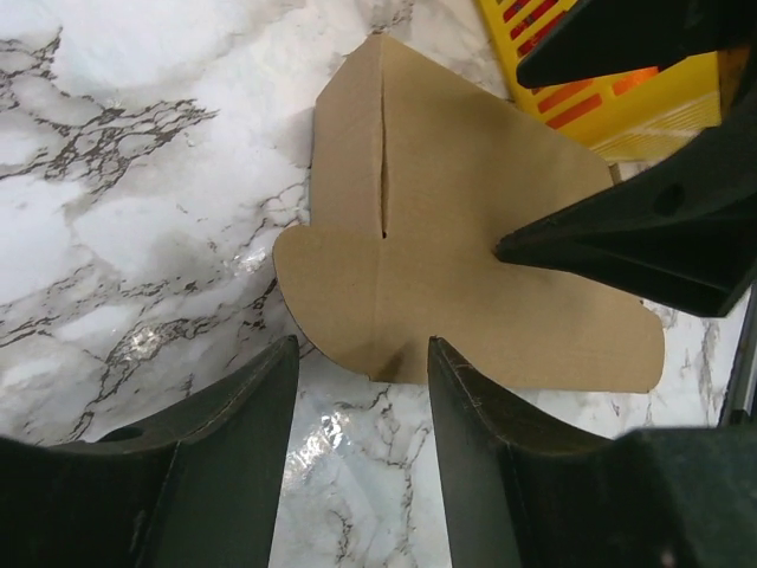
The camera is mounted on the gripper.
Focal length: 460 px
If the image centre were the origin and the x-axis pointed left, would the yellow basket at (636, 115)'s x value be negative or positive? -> Negative.
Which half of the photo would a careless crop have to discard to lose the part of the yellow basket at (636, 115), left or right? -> Right.
